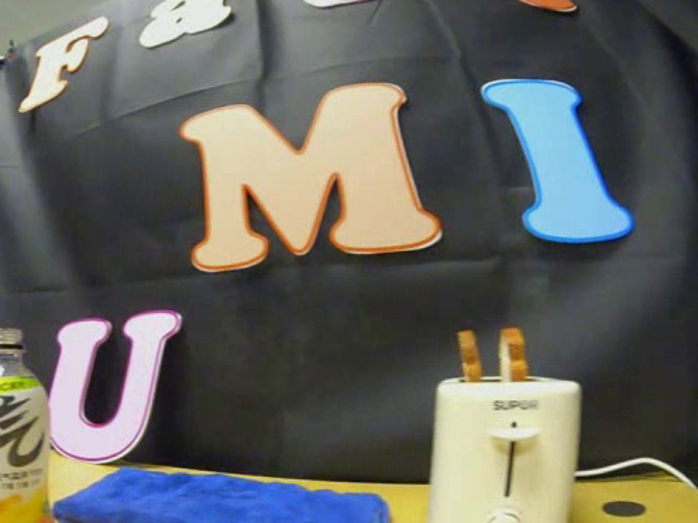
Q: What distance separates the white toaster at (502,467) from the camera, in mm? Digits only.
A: 328
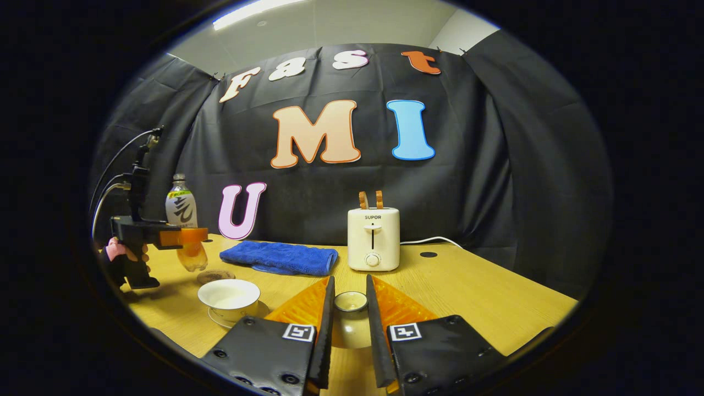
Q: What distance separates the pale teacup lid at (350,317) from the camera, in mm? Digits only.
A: 105
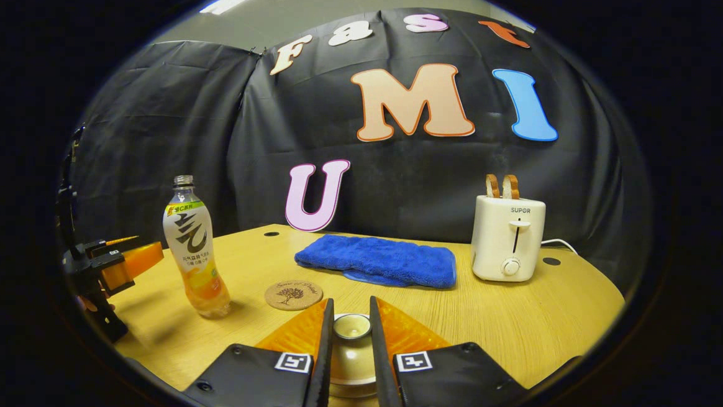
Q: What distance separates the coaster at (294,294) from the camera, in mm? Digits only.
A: 290
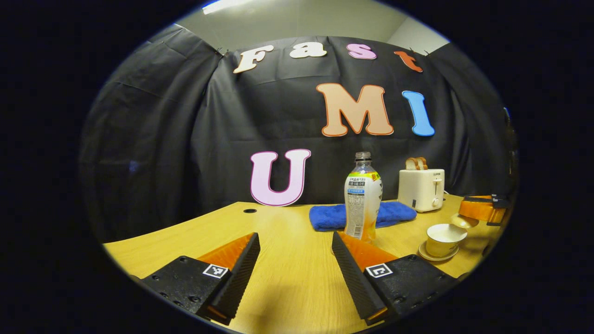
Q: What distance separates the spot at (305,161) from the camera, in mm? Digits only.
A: 723
